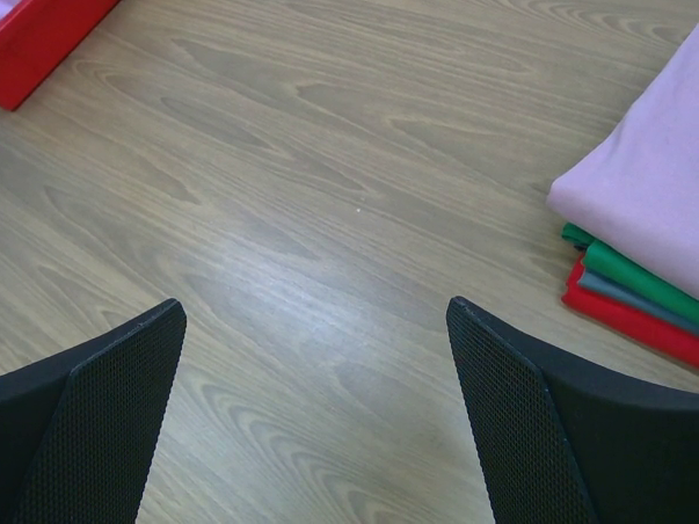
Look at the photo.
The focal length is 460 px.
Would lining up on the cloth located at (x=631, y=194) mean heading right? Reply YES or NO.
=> YES
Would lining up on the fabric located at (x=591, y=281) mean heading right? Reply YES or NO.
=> YES
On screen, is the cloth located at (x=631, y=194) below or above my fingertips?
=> In the image, the cloth located at (x=631, y=194) is above the fingertips.
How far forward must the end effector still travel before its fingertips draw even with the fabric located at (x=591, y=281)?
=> Along where the gripper points, the separation between its tips and the fabric located at (x=591, y=281) is 8.7 centimetres.
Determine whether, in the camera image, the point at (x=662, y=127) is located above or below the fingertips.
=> In the camera image, the point at (x=662, y=127) is above the fingertips.
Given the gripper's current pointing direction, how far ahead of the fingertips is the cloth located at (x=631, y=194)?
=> In the pointing direction, the distance still to close between the jaws and the cloth located at (x=631, y=194) is 10.7 centimetres.
